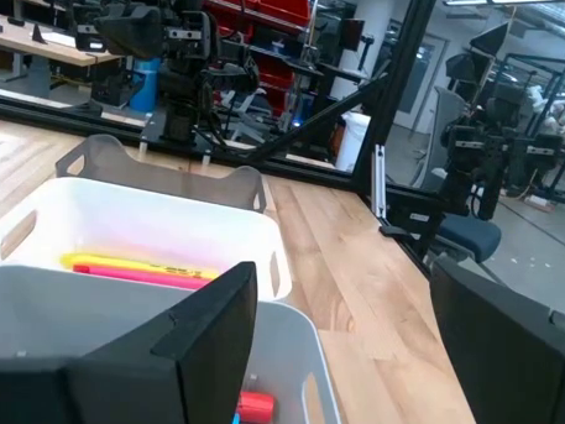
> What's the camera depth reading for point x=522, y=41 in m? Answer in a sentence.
From where the picture was taken, point x=522, y=41 is about 4.22 m away.
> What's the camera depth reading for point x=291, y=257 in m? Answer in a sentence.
From where the picture was taken, point x=291, y=257 is about 0.50 m away.
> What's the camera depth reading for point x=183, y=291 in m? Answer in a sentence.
From where the picture was taken, point x=183, y=291 is about 0.28 m away.
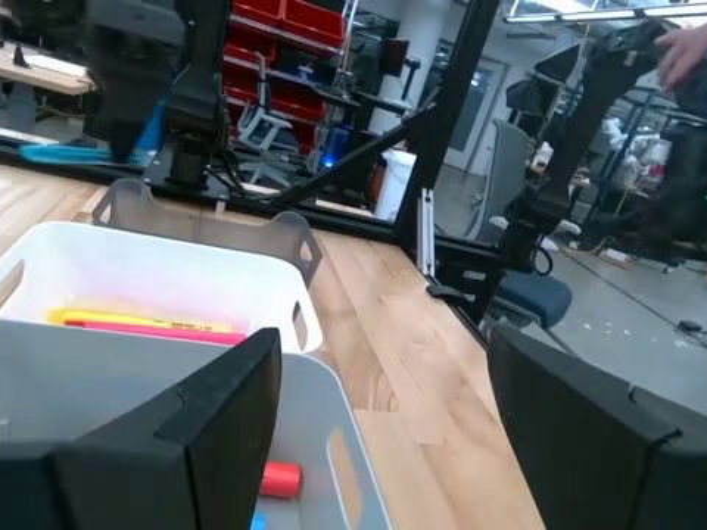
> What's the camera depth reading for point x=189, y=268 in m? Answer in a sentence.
From where the picture was taken, point x=189, y=268 is about 0.38 m away.
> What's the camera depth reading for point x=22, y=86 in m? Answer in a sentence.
From where the picture was taken, point x=22, y=86 is about 1.66 m away.
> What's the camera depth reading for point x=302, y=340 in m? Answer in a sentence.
From where the picture was taken, point x=302, y=340 is about 0.34 m away.
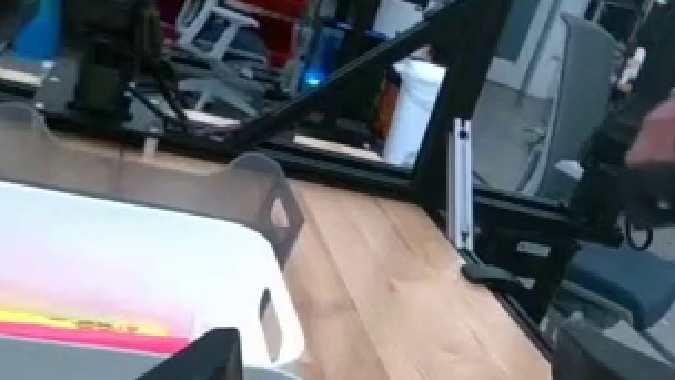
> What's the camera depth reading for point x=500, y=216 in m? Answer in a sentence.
From where the picture was taken, point x=500, y=216 is about 0.85 m away.
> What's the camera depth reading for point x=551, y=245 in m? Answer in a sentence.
From where the picture was taken, point x=551, y=245 is about 0.88 m away.
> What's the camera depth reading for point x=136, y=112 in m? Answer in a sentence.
From where the picture was taken, point x=136, y=112 is about 0.75 m away.
